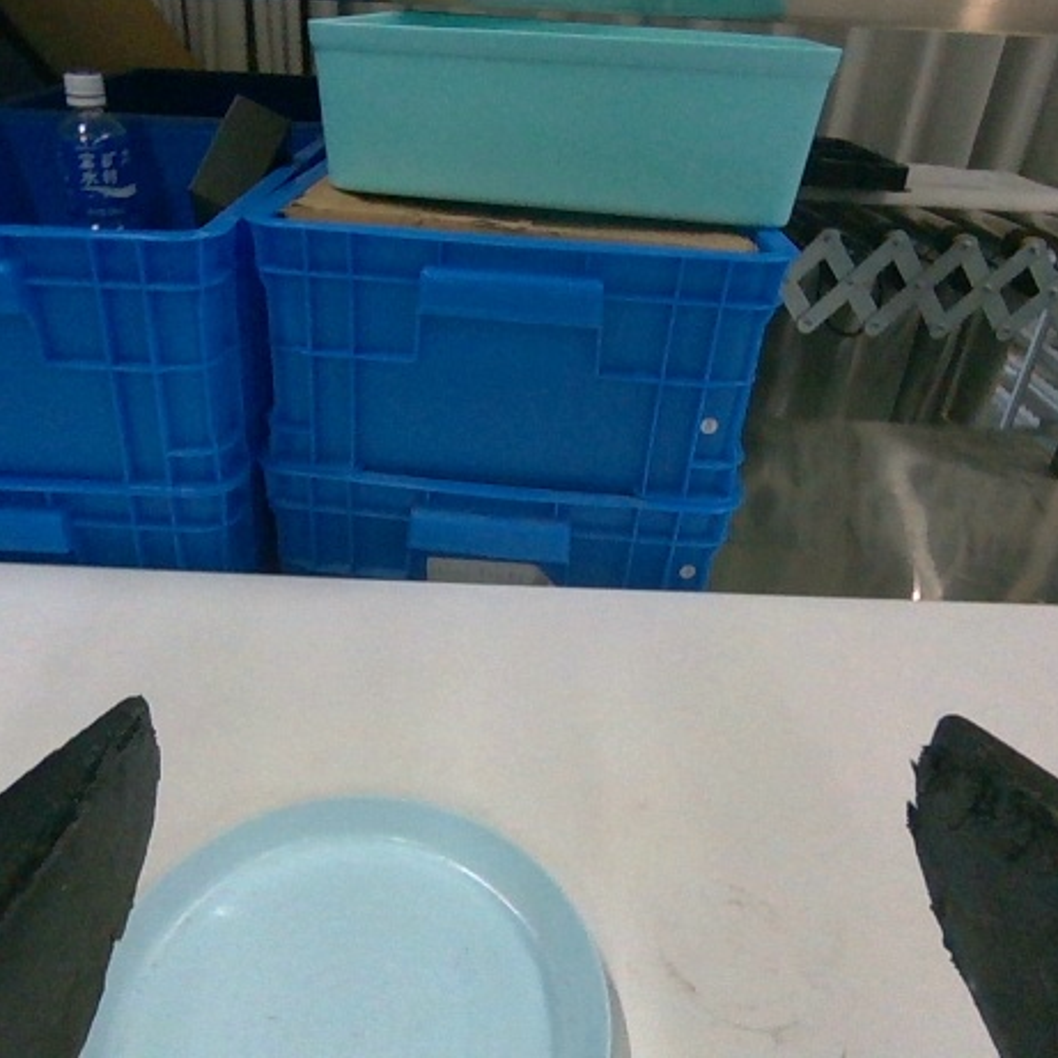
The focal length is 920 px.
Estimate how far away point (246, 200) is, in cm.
56.4
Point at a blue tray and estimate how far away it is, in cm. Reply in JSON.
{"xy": [352, 951], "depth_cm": 35.6}
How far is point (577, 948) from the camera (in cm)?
35.2
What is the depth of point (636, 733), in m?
0.477
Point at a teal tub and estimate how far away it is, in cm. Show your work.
Position in the image: (574, 106)
Opposite edges: (319, 96), (813, 135)
Size in the image = √((813 − 319)² + (135 − 96)²) = 496 px
True size ≈ 30.1 cm
Depth = focal length × true size / size in the image = 920 × 30.1 / 496 = 55.8 cm
